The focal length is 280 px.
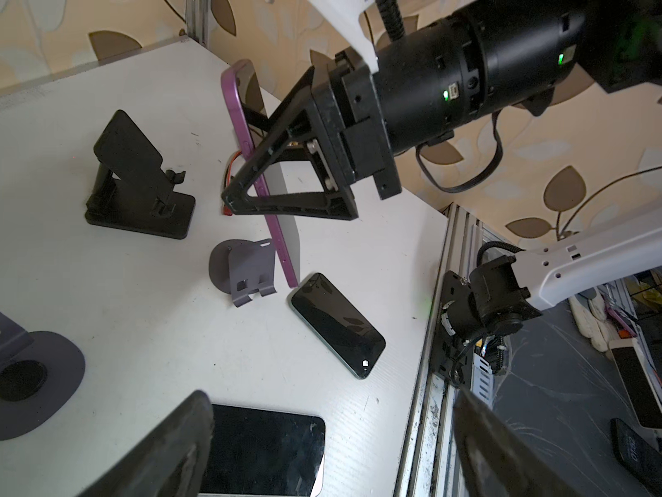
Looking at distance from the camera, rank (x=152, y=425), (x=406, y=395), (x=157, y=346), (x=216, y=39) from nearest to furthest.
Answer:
1. (x=152, y=425)
2. (x=157, y=346)
3. (x=406, y=395)
4. (x=216, y=39)

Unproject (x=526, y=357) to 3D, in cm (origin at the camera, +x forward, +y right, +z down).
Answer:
(50.5, 36.1, 18.7)

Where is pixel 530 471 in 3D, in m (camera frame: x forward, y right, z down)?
(0.060, 0.044, 0.046)

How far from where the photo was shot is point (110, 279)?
329 millimetres

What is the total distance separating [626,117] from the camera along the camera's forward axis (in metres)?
0.464

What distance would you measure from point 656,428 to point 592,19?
73.6 centimetres

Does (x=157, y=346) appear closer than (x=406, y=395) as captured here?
Yes

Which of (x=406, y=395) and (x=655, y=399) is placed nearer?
(x=406, y=395)

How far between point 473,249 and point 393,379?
14.15 inches

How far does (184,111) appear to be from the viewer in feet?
1.663

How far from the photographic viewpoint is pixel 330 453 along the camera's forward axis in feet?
1.050

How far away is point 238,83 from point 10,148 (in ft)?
1.397

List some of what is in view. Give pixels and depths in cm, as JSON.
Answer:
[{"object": "small grey phone stand", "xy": [243, 269], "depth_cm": 33.8}]

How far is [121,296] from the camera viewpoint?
1.066ft

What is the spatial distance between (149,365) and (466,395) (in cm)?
32.9

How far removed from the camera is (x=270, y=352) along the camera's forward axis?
35.3cm

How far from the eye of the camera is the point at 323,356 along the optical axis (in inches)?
14.75

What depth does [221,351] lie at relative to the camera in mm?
334
